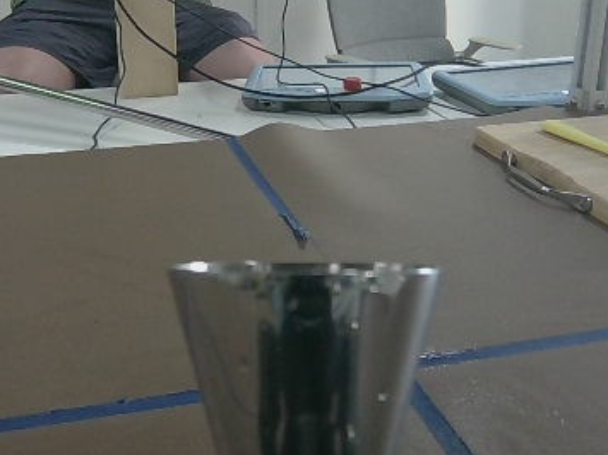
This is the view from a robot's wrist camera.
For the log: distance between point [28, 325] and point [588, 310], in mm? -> 313
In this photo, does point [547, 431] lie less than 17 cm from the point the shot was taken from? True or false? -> false
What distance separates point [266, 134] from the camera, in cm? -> 76.2
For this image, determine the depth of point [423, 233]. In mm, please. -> 560
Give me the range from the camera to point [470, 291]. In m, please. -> 0.482
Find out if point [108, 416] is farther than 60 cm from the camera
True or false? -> false
